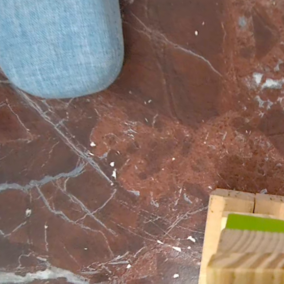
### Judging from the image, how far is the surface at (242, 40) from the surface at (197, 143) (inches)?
Around 2.5 in.

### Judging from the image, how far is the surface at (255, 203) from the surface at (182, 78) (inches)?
Around 3.3 in.

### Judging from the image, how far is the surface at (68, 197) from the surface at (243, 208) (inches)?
Around 4.5 in.

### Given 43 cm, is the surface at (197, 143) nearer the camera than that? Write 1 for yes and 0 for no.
1

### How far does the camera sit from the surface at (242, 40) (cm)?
Estimated at 19.8 cm.

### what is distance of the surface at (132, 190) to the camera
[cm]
That's 22.0 cm.

